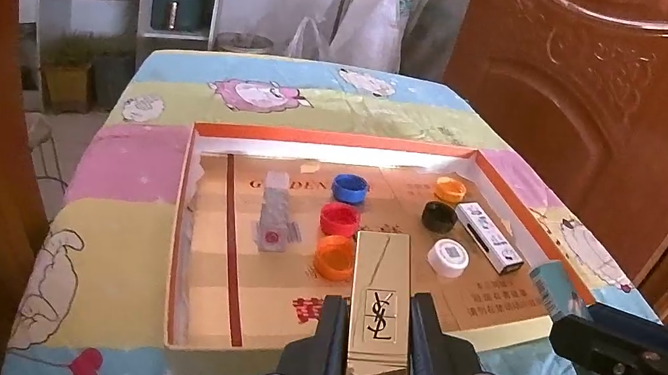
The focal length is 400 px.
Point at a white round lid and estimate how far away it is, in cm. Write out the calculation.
Position in the image: (448, 257)
Endpoints: (434, 244), (462, 272)
Apparent span = sqrt((462 - 434)^2 + (272 - 244)^2) = 40 px
Physical span ≈ 3.0 cm
Depth = focal length * physical span / apparent span = 400 * 3.0 / 40 = 30.0 cm
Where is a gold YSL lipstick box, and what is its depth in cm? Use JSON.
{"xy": [378, 331], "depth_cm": 10.9}
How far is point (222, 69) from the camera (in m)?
0.530
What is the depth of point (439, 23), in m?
1.608
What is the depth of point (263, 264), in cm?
25.9
